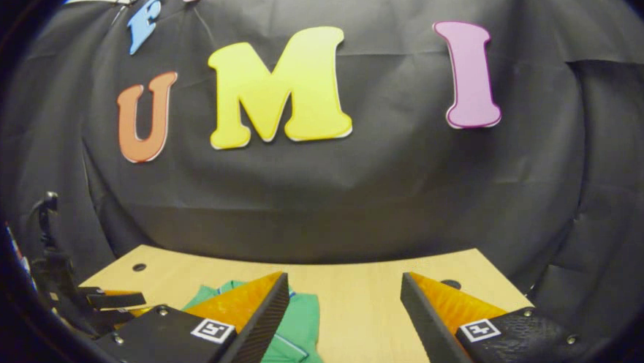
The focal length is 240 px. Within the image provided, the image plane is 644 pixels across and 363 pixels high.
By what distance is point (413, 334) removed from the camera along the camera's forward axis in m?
0.31

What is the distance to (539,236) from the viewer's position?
48.9 centimetres

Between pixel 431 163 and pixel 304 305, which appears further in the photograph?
pixel 431 163

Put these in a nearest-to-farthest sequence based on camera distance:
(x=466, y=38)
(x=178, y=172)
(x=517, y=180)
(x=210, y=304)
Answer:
1. (x=210, y=304)
2. (x=466, y=38)
3. (x=517, y=180)
4. (x=178, y=172)

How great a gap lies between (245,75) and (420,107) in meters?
0.46

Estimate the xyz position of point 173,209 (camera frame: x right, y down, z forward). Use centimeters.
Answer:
(-45.2, 10.0, 60.6)

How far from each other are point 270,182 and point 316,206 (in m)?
0.13

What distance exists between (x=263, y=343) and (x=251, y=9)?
2.812ft

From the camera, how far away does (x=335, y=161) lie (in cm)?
53.7

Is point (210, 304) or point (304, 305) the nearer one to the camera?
point (210, 304)

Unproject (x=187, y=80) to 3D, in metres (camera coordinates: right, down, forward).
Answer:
(-0.426, -0.345, 0.577)

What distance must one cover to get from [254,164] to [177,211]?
0.32 m

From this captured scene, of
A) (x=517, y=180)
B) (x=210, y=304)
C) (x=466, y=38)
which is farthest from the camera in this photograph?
(x=517, y=180)

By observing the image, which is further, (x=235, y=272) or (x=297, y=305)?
(x=235, y=272)

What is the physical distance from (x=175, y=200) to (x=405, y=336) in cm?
69.2

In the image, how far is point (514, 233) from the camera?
512 mm

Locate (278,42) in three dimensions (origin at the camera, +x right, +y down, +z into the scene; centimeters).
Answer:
(-13.0, -42.6, 52.8)

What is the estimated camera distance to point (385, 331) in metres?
0.33

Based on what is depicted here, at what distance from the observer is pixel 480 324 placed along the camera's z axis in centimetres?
5.9

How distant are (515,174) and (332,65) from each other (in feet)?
1.94

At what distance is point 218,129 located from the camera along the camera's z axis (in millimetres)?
561

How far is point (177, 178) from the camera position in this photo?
1.950 feet

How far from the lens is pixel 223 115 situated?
1.829 ft
